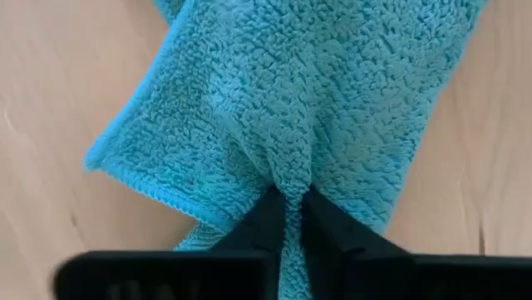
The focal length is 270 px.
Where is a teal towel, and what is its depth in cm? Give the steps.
Pixel: (316, 108)
Opposite edges: (160, 50), (410, 162)
Size in the image = √((410 − 160)² + (162 − 50)²) = 274 px
True size ≈ 9.6 cm
Distance from the camera = focal length × true size / size in the image = 270 × 9.6 / 274 = 9.5 cm
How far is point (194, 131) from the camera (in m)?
0.095
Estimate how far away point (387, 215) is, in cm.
10.2
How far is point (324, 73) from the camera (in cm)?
9.3
